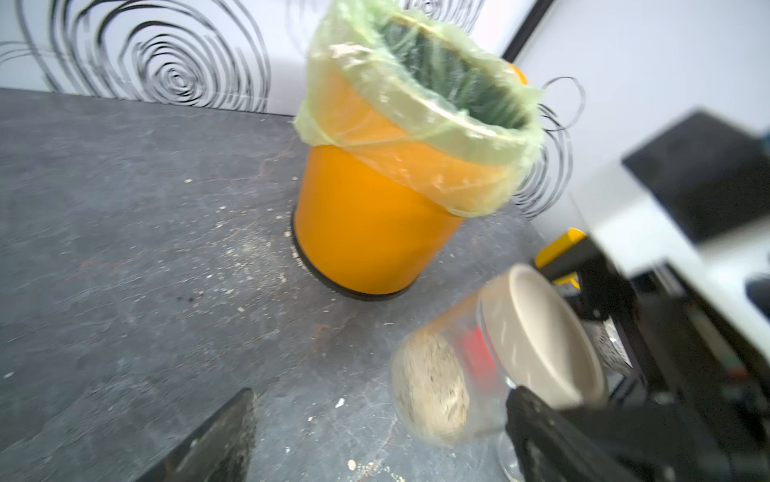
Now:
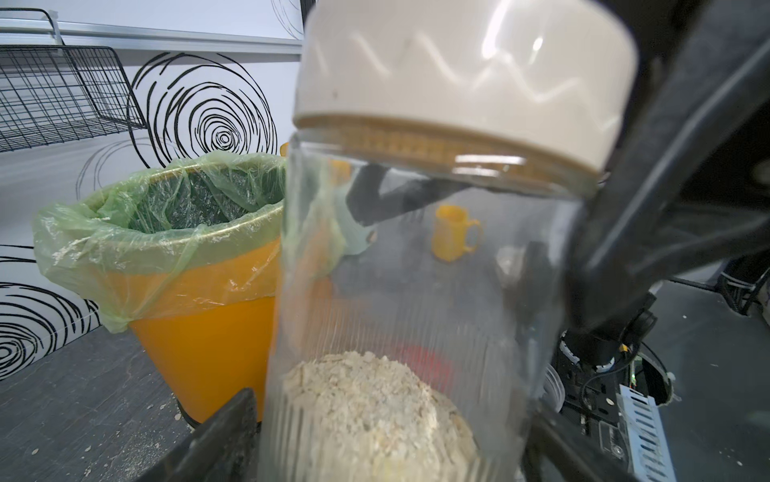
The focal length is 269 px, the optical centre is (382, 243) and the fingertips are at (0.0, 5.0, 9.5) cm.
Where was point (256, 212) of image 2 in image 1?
[504, 130]
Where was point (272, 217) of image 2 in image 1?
[515, 145]
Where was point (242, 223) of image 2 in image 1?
[491, 133]
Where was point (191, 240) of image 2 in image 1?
[453, 120]
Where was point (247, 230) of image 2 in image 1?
[492, 144]
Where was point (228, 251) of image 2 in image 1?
[464, 151]
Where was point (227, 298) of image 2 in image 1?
[423, 187]
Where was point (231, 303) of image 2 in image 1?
[419, 192]
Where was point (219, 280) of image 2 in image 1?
[434, 170]
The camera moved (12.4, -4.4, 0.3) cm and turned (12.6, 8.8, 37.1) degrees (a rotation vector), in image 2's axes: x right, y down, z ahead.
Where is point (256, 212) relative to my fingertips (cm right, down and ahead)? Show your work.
Same point in image 1: (504, 130)
Lens distortion: small
Without the rotation = (504, 130) rotated by (-12.6, -8.8, -37.1) degrees = (388, 162)
Disparity in x = 388 - 256 = 132 px
Pixels from centre = 388 - 382 = 6 px
Depth = (focal length * move right - pixels from centre * move ahead) / disparity = (269 * 12.4 - 6 * 0.3) / 132 = (3335.6 - 1.8) / 132 = 3333.8 / 132 = 25.3 cm
Right of the camera = (x - centre x) * depth / focal length = (256 - 382) * 25.3 / 269 = -11.9 cm
Down from the camera = (y - centre y) * depth / focal length = (212 - 243) * 25.3 / 269 = -2.9 cm
From the fingertips = (right, down, depth) - fingertips = (-11.9, -2.9, 25.3) - (0.0, 5.0, 9.5) = (-11.9, -7.9, 15.8) cm
Would closing now pinch that exact spot? no
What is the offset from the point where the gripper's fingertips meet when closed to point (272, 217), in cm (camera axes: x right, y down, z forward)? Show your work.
Same point in image 1: (515, 145)
Lens distortion: small
Without the rotation = (515, 145) rotated by (-12.6, -8.8, -37.1) degrees = (404, 167)
Disparity in x = 404 - 272 = 132 px
Pixels from centre = 404 - 382 = 22 px
Depth = (focal length * move right - pixels from centre * move ahead) / disparity = (269 * 12.4 - 22 * 0.3) / 132 = (3335.6 - 6.6) / 132 = 3329 / 132 = 25.2 cm
Right of the camera = (x - centre x) * depth / focal length = (272 - 382) * 25.2 / 269 = -10.3 cm
Down from the camera = (y - centre y) * depth / focal length = (217 - 243) * 25.2 / 269 = -2.4 cm
From the fingertips = (right, down, depth) - fingertips = (-10.3, -2.4, 25.2) - (0.0, 5.0, 9.5) = (-10.3, -7.4, 15.7) cm
Would closing now pinch that exact spot? no
